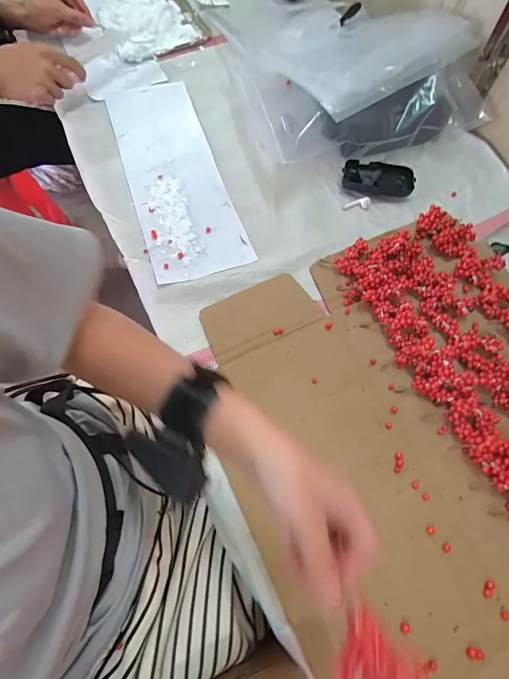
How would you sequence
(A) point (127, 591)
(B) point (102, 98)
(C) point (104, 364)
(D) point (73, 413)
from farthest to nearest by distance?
(B) point (102, 98), (D) point (73, 413), (A) point (127, 591), (C) point (104, 364)

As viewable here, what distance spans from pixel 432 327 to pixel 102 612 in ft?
1.576

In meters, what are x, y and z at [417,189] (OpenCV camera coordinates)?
(0.263, -0.242, 0.595)

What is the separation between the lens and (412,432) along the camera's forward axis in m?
0.441

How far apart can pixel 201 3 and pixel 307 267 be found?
652 mm

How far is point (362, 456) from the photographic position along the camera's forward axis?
16.90 inches

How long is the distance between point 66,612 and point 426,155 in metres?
0.744

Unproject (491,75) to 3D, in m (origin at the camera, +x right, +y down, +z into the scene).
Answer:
(0.377, -0.420, 0.585)

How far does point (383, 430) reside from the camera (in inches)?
17.40

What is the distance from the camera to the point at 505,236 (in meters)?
0.569

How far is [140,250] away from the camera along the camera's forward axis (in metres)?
0.542

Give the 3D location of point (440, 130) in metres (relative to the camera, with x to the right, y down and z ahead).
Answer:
(0.311, -0.348, 0.614)

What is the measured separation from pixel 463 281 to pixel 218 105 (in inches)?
20.30

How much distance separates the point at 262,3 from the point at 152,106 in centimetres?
38.8

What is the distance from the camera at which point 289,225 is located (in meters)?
0.552

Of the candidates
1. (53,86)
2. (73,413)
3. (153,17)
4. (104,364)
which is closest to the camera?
(104,364)

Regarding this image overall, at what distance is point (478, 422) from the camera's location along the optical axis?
1.431 ft

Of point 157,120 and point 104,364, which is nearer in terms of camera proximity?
point 104,364

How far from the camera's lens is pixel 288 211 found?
0.559 m

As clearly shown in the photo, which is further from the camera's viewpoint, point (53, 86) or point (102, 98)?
point (102, 98)

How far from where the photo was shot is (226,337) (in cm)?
48.6

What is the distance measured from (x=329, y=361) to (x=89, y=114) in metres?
0.597

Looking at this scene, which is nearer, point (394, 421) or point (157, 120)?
point (394, 421)
